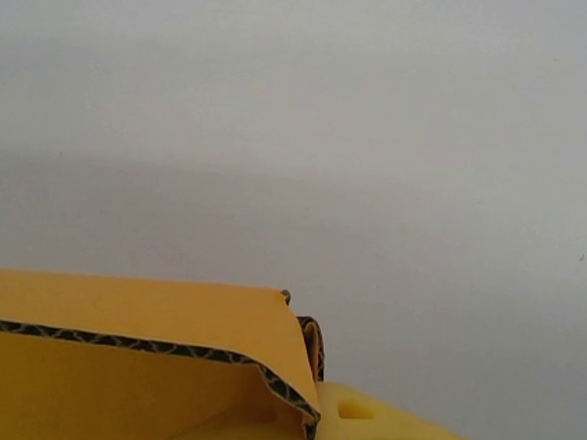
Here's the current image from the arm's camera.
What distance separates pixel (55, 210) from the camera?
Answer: About 21.5 centimeters
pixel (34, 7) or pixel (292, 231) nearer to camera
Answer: Pixel (292, 231)
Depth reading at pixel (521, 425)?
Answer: About 19.2 centimeters
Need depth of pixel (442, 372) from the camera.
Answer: About 19.8 centimeters
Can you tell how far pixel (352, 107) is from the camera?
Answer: About 25.4 centimeters
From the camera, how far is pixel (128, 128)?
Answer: About 23.7 centimeters
